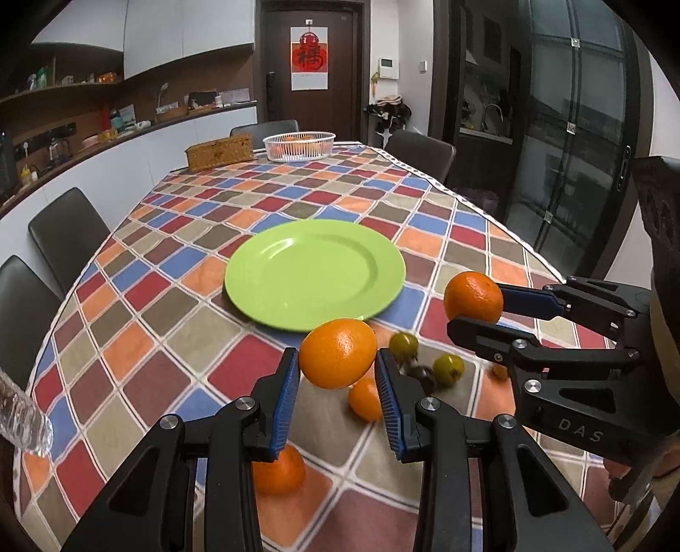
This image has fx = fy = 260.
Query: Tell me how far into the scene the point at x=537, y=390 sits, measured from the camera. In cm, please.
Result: 7.2 centimeters
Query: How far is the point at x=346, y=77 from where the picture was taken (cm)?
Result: 183.1 centimeters
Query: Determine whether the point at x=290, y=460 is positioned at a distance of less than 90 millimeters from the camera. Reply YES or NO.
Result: NO
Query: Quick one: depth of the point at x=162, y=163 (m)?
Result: 1.497 meters
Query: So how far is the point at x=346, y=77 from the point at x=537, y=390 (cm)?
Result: 266.0 centimeters
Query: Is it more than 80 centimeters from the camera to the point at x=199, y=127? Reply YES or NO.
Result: YES
